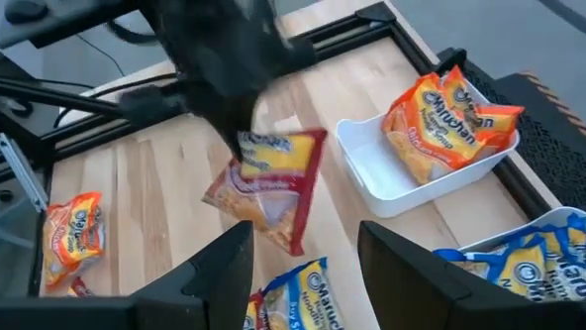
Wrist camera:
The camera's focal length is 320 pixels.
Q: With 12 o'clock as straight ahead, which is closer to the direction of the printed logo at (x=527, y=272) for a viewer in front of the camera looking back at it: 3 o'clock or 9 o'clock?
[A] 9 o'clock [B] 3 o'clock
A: A
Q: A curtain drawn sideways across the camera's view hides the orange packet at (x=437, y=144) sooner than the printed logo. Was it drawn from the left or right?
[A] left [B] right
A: A
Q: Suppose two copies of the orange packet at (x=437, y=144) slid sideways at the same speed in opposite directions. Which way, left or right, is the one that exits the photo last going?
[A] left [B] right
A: A
